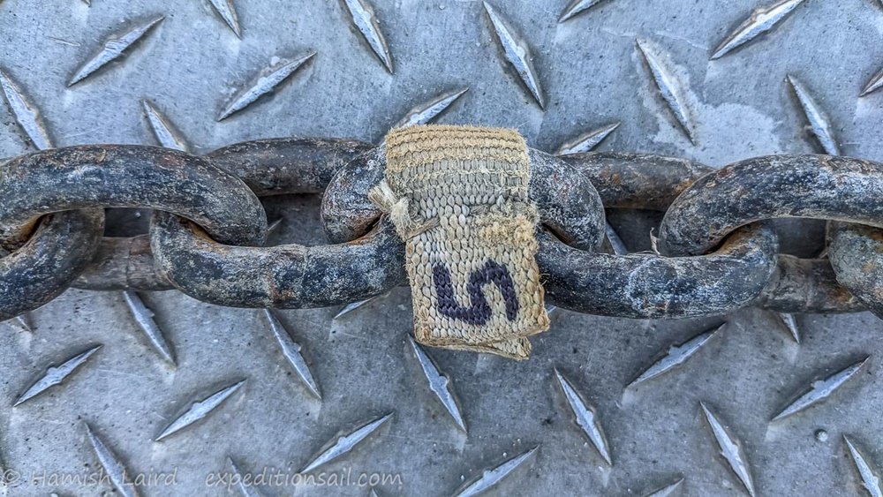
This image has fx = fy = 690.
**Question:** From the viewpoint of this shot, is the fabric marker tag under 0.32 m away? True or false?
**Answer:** True

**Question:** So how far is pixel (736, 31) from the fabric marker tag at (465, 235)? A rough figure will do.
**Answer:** Roughly 0.11 m.

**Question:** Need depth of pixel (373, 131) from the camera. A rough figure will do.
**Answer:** I'd say 0.22 m.

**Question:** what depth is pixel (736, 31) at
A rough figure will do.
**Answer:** Estimated at 0.21 m.

